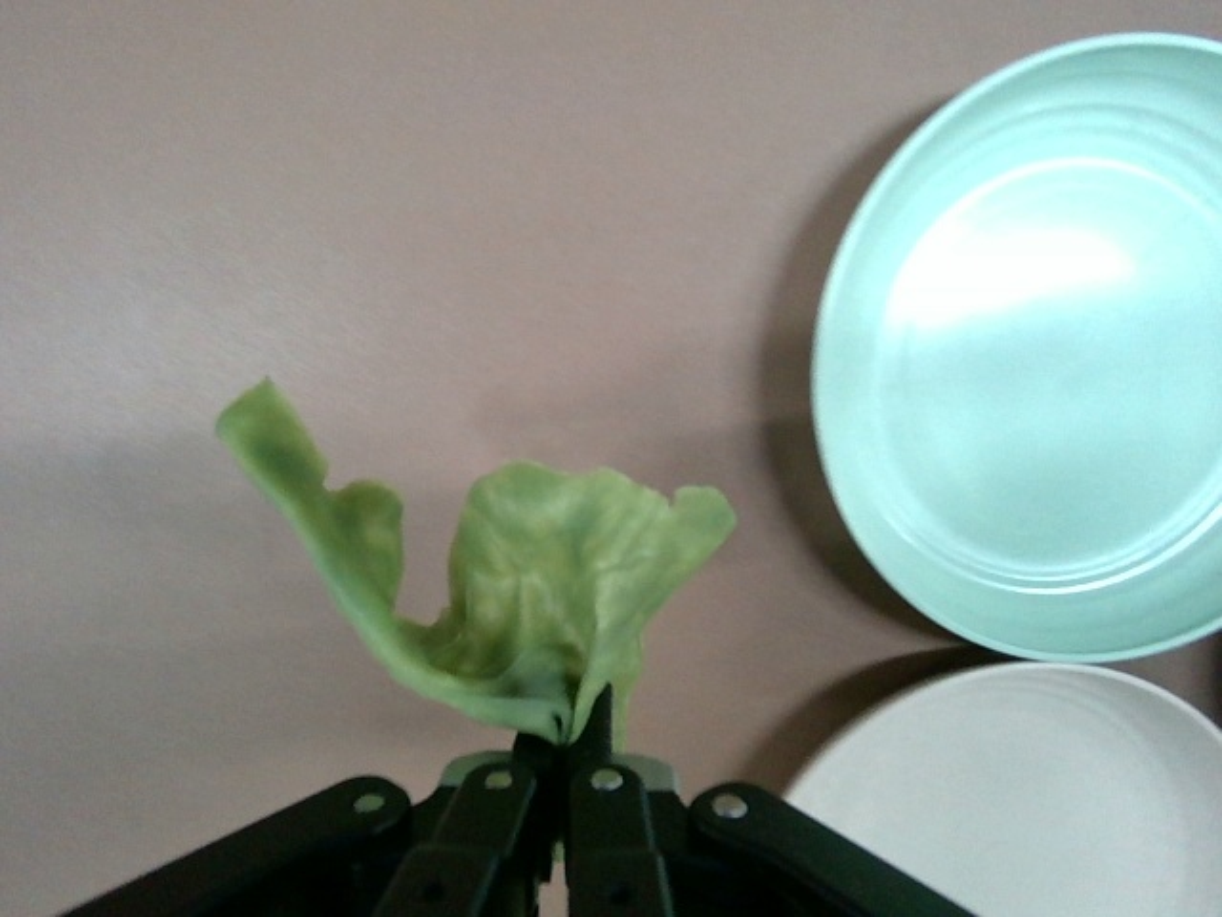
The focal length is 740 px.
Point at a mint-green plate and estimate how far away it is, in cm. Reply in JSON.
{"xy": [1020, 329], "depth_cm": 24.8}
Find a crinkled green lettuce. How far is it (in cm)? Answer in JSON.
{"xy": [566, 562], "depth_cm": 13.6}
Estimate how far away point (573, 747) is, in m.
0.134
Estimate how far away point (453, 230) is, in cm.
23.9
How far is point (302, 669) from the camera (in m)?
0.257
